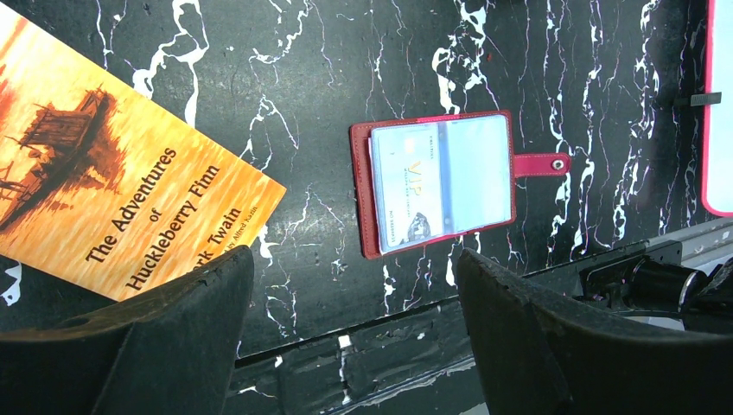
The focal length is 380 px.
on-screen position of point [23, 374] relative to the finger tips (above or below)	below
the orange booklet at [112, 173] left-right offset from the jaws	left: 13.0 centimeters
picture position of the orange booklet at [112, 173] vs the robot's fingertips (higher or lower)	higher
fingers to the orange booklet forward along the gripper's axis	6.1 centimeters
